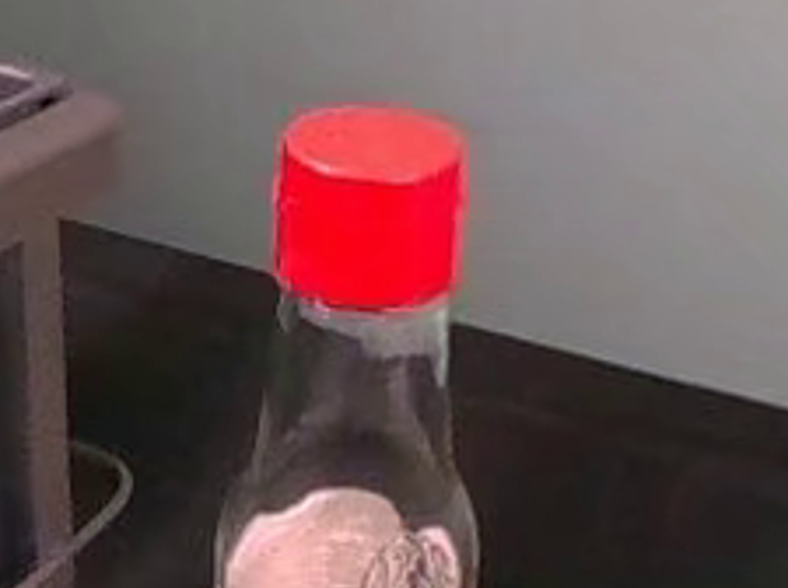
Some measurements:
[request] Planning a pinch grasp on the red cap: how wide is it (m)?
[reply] Around 0.027 m
